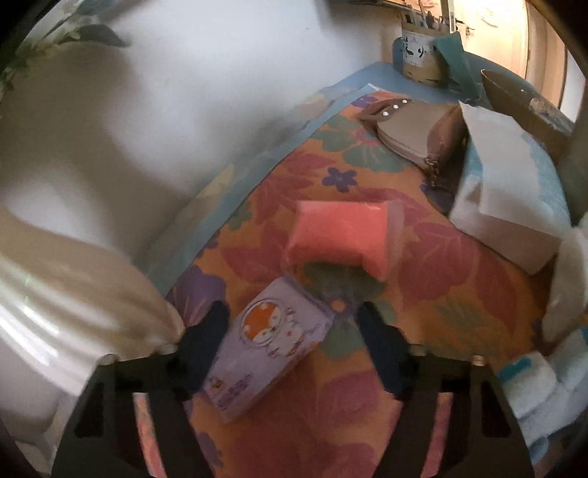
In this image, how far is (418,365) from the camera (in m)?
0.06

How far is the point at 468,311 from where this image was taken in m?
0.10

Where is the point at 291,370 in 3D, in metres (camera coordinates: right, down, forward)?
(0.001, 0.068, 0.111)

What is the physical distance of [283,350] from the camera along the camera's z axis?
10.4 cm

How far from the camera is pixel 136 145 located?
146mm

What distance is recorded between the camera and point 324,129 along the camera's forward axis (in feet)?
0.69

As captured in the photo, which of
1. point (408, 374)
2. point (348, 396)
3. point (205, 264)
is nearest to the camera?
point (408, 374)

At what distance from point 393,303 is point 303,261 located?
0.06m

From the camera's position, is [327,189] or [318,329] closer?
[318,329]

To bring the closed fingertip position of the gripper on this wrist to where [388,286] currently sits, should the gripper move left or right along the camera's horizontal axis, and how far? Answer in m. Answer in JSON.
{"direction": "right", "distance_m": 0.058}

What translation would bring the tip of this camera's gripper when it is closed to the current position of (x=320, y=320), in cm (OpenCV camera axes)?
(1.5, 0.3, -2.0)

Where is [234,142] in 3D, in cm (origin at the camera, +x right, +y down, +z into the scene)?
(-6.3, -11.6, 23.0)

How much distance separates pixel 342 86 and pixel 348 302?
1.085 feet

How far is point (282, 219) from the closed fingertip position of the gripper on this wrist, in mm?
62

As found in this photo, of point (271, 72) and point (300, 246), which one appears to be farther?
point (271, 72)

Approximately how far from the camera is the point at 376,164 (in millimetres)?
173

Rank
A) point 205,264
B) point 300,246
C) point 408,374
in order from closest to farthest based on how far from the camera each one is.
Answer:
point 408,374
point 300,246
point 205,264

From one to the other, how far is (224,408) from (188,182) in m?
0.20

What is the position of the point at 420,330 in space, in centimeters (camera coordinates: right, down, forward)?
(7.3, 4.7, 10.5)

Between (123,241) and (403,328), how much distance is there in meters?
0.23

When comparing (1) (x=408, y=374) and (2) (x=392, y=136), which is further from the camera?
(2) (x=392, y=136)

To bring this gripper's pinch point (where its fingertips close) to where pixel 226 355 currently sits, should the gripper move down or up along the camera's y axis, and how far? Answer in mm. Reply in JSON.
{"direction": "down", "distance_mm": 21}

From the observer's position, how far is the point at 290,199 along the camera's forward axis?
169 mm

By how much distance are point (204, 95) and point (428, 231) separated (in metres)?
0.23

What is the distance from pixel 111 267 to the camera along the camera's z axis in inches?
3.54

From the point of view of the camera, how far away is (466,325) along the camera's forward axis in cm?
9.8

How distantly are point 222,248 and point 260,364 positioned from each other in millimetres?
88
